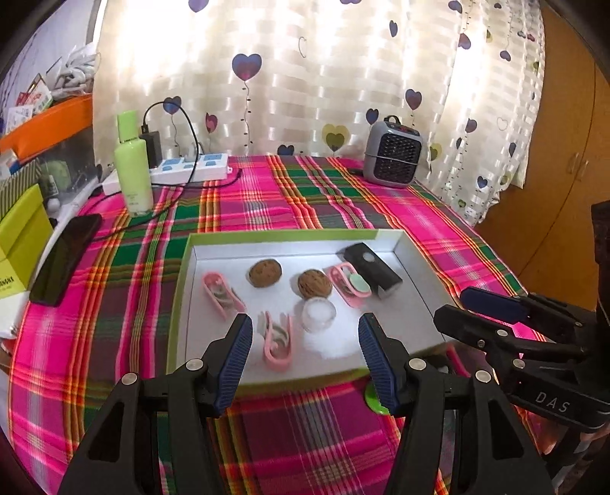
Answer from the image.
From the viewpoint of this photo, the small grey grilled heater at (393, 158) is 40.3 cm away.
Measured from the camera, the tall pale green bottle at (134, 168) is 23.1 cm away.
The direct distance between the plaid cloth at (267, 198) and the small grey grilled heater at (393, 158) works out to 25.6 cm.
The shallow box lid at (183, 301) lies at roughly 17.4 cm from the camera.
